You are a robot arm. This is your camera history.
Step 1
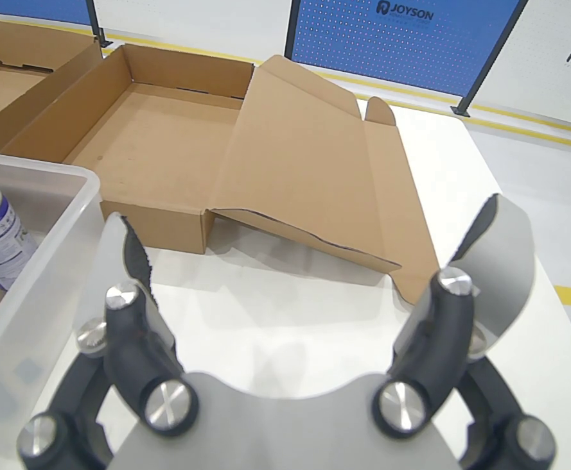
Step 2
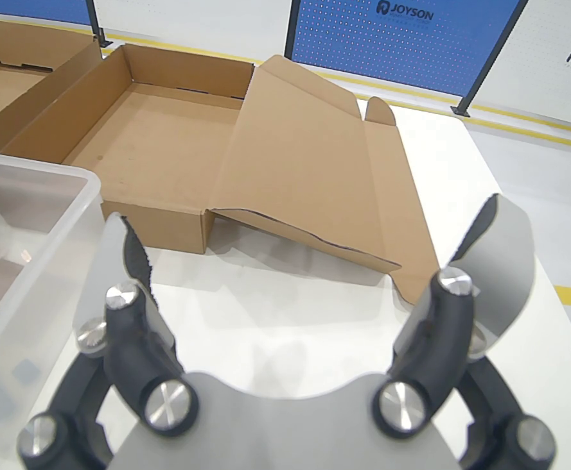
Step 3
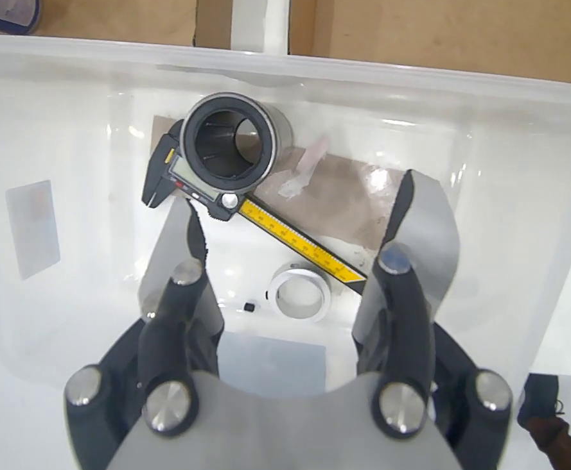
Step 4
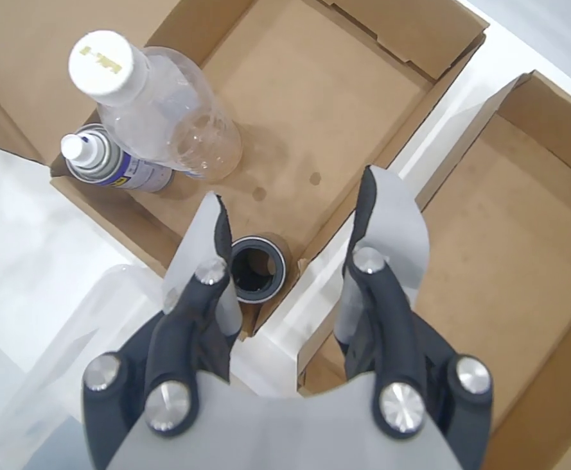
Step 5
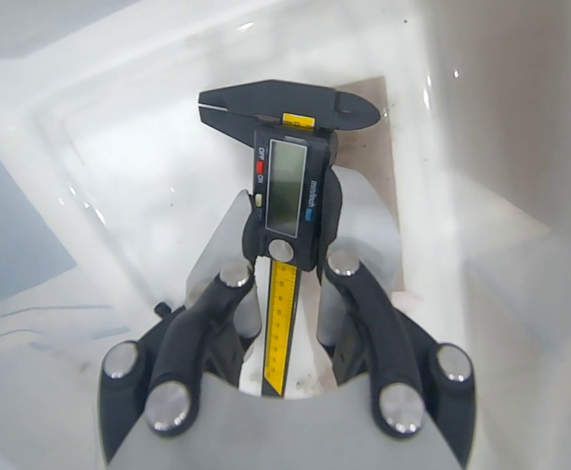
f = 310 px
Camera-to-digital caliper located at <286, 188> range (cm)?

11

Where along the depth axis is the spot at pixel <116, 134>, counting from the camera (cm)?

13

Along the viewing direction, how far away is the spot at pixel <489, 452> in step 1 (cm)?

7

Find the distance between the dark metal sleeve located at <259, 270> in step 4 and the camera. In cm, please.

29

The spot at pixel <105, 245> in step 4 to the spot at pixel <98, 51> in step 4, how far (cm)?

24

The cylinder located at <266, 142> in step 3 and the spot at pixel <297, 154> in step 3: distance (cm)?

7

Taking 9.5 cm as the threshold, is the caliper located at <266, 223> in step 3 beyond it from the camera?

Yep

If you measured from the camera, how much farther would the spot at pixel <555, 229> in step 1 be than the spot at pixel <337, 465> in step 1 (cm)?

157

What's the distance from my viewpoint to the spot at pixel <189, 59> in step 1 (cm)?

46

